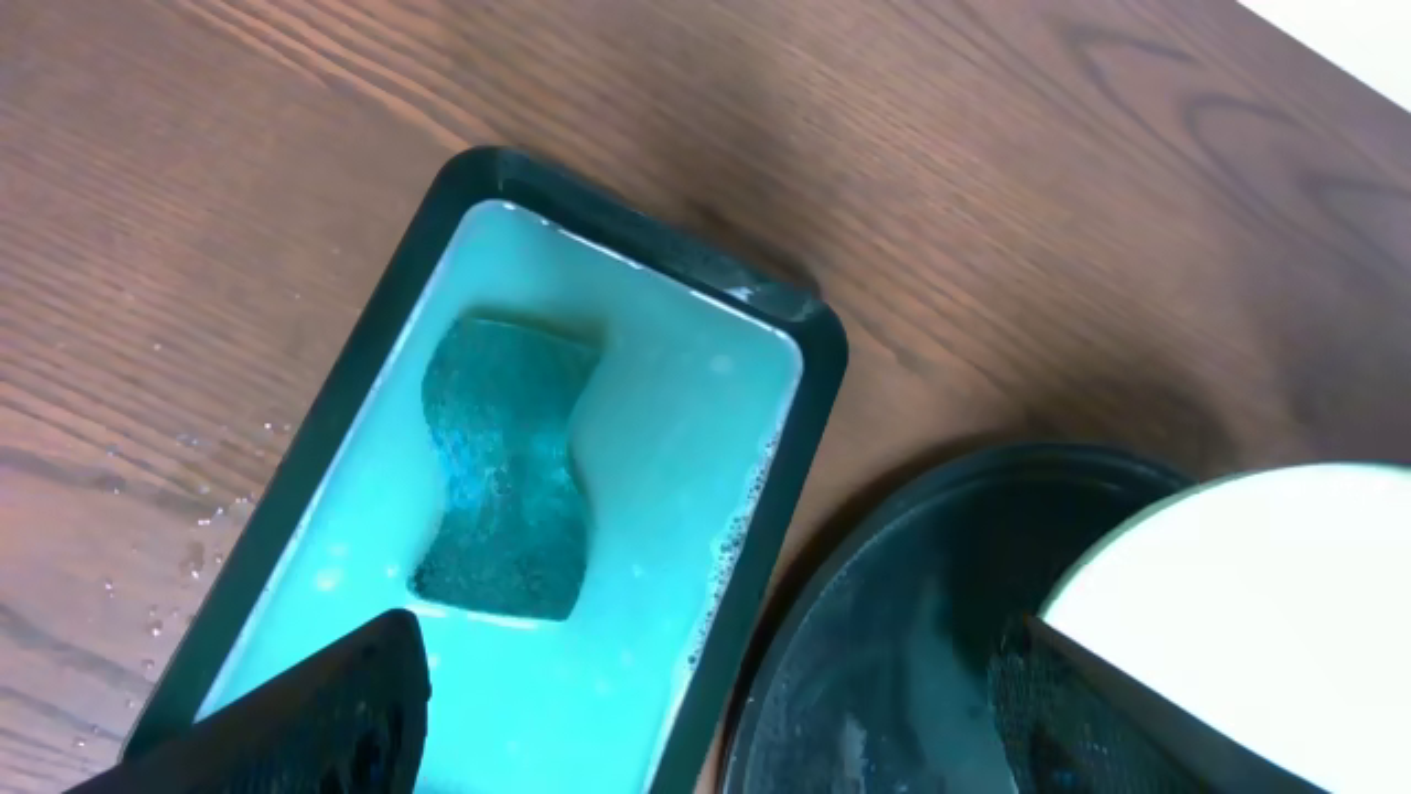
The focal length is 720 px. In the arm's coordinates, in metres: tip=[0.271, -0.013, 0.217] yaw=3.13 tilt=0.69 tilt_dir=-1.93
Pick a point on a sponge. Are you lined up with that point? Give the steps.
Sponge: at (501, 565)
Going straight down, the gripper lands at: (567, 571)
Offset right in the picture ~ -0.026 m
Offset up in the picture ~ 0.003 m
Picture right, in the arm's axes = (cos(yaw), sin(yaw)) = (cos(3.13), sin(3.13)) = (-1.000, 0.012)
Picture up, in the arm's axes = (-sin(yaw), cos(yaw)) = (-0.012, -1.000)
Move = offset right * picture right + offset up * picture up = -0.026 * (-1.000, 0.012) + 0.003 * (-0.012, -1.000) = (0.026, -0.003) m
New position = tip + move = (0.271, -0.013) + (0.026, -0.003) = (0.297, -0.016) m
Distance to move = sqrt(0.026**2 + (-0.003)**2) = 0.026 m
Lined up (within 0.02 m)? 0.026 >= 0.02, so no
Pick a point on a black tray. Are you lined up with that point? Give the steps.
Black tray: at (865, 713)
Going straight down, the gripper lands at: (567, 571)
Offset right in the picture ~ 0.140 m
Offset up in the picture ~ -0.064 m
Picture right, in the arm's axes = (cos(yaw), sin(yaw)) = (cos(3.13), sin(3.13)) = (-1.000, 0.012)
Picture up, in the arm's axes = (-sin(yaw), cos(yaw)) = (-0.012, -1.000)
Move = offset right * picture right + offset up * picture up = 0.140 * (-1.000, 0.012) + (-0.064) * (-0.012, -1.000) = (-0.139, 0.066) m
New position = tip + move = (0.271, -0.013) + (-0.139, 0.066) = (0.132, 0.053) m
Distance to move = sqrt((-0.139)**2 + 0.066**2) = 0.154 m
Lined up (within 0.02 m)? 0.154 >= 0.02, so no
